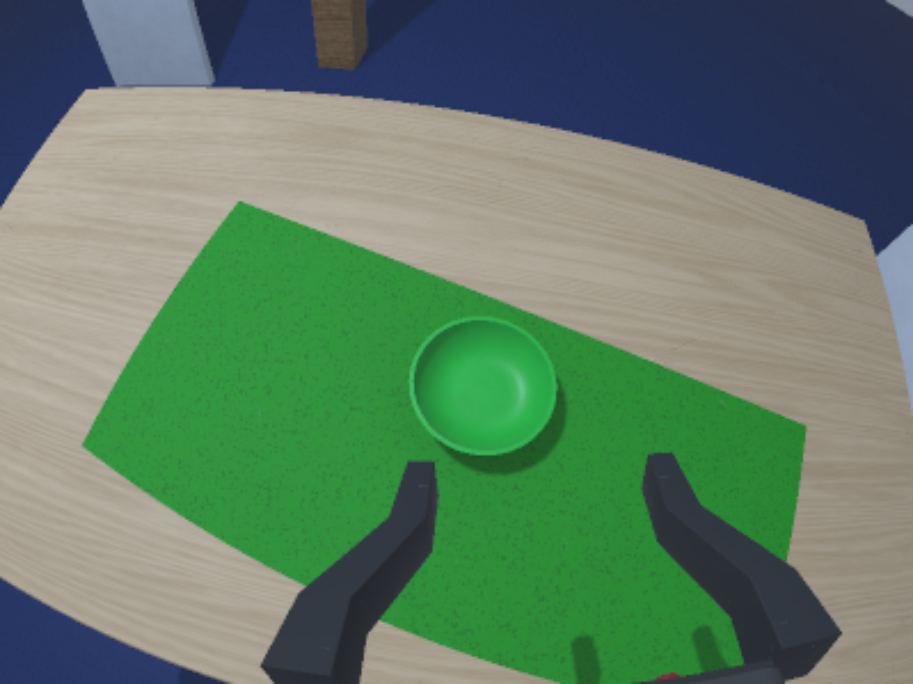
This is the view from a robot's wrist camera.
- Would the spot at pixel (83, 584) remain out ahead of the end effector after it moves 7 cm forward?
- no
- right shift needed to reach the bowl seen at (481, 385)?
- no
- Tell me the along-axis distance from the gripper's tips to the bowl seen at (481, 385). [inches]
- 7.3 in
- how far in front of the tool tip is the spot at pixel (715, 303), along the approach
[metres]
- 0.272 m
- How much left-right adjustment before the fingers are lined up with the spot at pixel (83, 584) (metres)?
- 0.302 m left
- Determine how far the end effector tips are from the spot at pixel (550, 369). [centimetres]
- 19.9 cm
